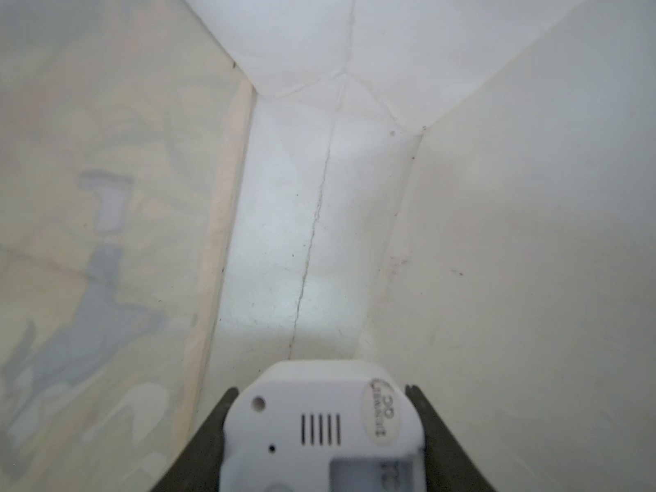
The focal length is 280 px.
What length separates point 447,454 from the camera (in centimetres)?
6.7

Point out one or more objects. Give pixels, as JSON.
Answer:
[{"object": "white alarm clock", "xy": [324, 429]}, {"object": "canvas bag", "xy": [525, 255]}]

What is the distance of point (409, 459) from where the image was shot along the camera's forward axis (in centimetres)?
7.0

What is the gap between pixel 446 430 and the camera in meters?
0.076

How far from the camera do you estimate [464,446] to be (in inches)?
4.77

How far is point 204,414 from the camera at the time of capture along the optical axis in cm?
23.6

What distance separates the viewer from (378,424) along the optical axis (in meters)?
0.065

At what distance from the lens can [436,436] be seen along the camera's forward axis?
7.2 cm

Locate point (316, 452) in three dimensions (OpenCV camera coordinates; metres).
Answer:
(-0.003, 0.044, 0.063)

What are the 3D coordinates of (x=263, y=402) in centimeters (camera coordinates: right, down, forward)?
(-1.6, 3.7, 6.8)

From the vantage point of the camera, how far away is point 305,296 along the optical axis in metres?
0.230
